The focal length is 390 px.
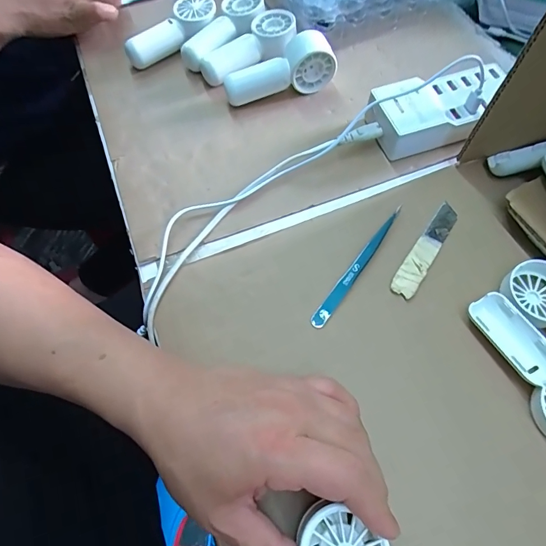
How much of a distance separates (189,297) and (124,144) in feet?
0.609

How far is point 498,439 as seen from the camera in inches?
9.91

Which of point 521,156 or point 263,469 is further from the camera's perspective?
point 521,156

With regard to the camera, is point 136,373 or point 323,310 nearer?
point 136,373

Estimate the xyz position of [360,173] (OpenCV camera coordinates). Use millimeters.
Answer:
(82, -94, 364)

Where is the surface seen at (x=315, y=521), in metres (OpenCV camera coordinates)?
(0.023, 0.133, 0.207)

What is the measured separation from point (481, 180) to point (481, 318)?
14.2 centimetres

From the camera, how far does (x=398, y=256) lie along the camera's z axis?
0.312 meters

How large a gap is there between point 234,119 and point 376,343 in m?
0.263

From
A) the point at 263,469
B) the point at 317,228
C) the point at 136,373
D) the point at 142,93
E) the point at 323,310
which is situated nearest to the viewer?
the point at 263,469

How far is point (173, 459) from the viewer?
0.205 meters

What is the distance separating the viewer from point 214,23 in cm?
41.3

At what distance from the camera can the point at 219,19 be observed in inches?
16.39

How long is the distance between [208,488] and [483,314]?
217 mm

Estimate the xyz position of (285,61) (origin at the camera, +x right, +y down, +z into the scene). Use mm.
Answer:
(12, -204, 373)

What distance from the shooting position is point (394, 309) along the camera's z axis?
29.5 cm

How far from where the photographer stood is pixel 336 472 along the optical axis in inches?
7.48

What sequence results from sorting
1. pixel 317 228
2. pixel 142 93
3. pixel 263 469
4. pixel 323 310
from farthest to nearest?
1. pixel 142 93
2. pixel 317 228
3. pixel 323 310
4. pixel 263 469

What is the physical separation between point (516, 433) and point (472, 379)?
40 mm

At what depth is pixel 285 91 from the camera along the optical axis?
1.312 feet

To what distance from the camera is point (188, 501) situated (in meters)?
0.204

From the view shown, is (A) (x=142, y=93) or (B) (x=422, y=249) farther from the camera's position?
(A) (x=142, y=93)

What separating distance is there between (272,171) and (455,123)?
16.9cm
